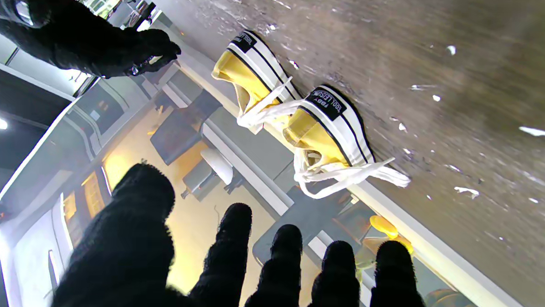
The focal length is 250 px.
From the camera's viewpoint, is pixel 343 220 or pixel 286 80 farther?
pixel 343 220

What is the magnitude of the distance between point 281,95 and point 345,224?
0.288 m

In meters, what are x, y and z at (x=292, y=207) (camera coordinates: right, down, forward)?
(0.043, 0.116, 0.530)

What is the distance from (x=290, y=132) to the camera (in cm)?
25.8

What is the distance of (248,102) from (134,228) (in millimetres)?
292

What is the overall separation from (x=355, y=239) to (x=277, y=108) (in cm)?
29.4

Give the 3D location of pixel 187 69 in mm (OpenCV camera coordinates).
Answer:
(-287, -283, 853)

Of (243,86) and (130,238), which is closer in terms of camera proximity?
(130,238)

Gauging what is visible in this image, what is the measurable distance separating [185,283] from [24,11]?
21.67 inches

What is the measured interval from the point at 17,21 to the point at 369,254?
1.726ft

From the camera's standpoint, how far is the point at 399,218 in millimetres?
425

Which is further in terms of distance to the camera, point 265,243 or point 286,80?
point 265,243

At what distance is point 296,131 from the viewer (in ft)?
0.842

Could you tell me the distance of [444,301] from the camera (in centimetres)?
37.6

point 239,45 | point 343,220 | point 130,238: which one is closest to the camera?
point 130,238

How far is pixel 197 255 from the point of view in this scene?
571mm

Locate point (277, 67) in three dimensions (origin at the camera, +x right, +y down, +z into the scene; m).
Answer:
(0.006, -0.104, 0.309)

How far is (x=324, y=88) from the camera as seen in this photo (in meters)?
0.256

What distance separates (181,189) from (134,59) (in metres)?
0.501

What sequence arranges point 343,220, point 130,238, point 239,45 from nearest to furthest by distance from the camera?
point 130,238 → point 239,45 → point 343,220

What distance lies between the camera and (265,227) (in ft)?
1.762

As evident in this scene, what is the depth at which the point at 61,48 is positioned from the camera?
207 mm

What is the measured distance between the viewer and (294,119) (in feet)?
0.857
